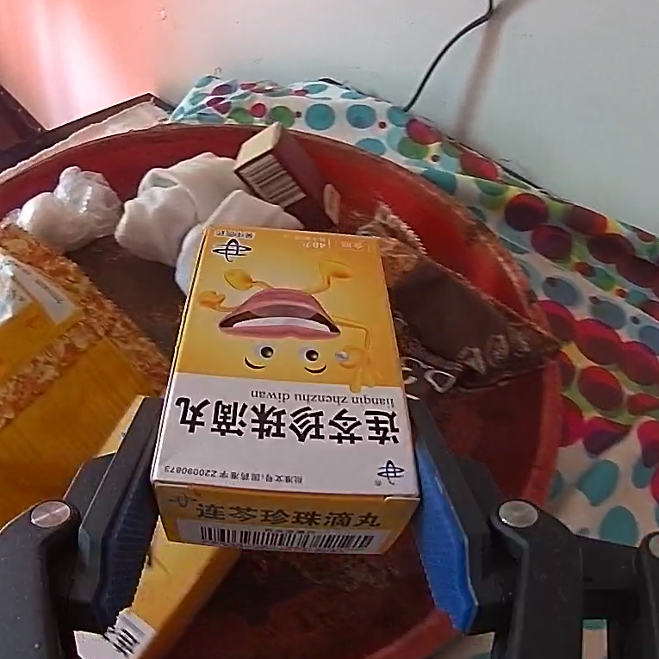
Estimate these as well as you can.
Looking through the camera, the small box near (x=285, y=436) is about 98 millimetres away.
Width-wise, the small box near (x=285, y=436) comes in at 49 millimetres.
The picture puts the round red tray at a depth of 158 millimetres.
